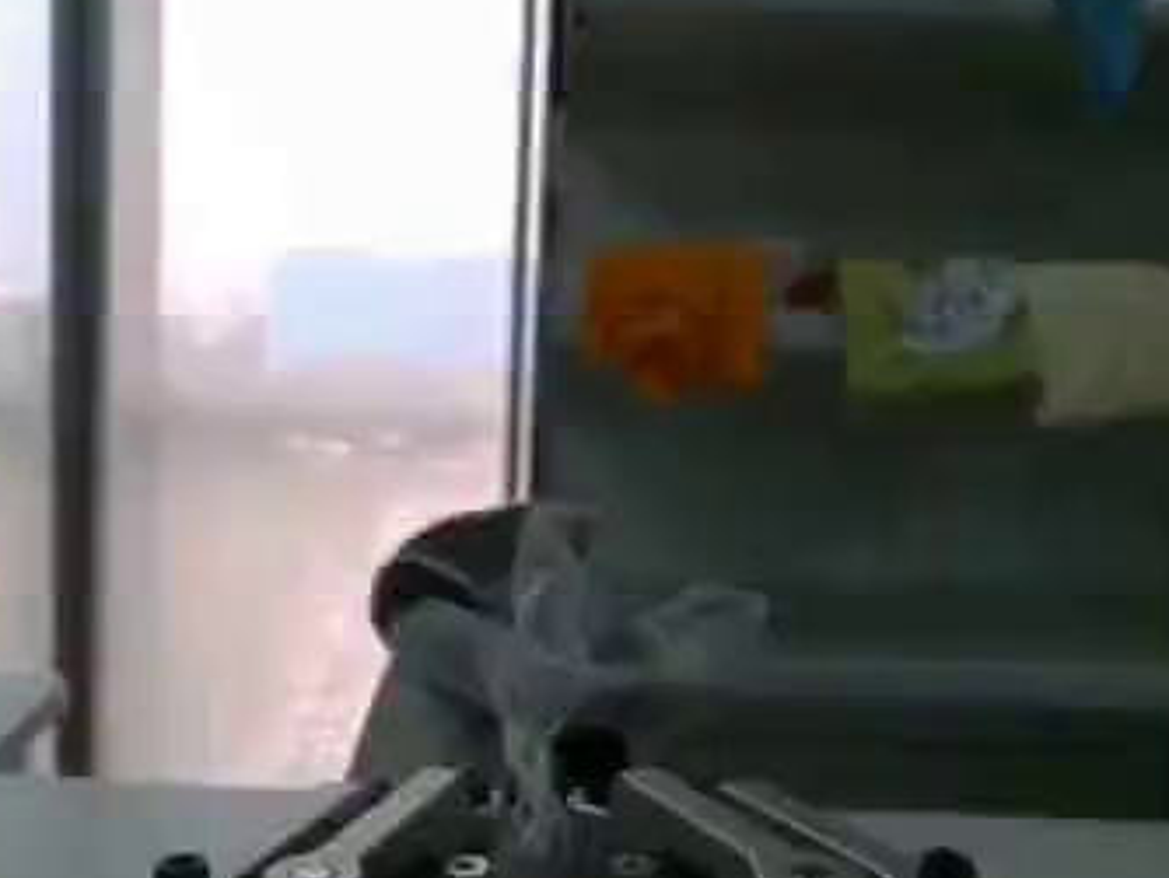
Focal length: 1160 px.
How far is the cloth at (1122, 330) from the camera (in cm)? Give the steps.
Physical span ≈ 15.3 cm
Opposite edges: (1116, 265), (1131, 415)
Span in pixels = √((1131 − 1116)² + (415 − 265)²) = 151 px
Depth = focal length × physical span ÷ span in pixels = 1160 × 15.3 ÷ 151 = 117.5 cm
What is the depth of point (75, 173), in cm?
175.9
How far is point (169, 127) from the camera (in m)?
1.752
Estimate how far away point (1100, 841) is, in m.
0.641
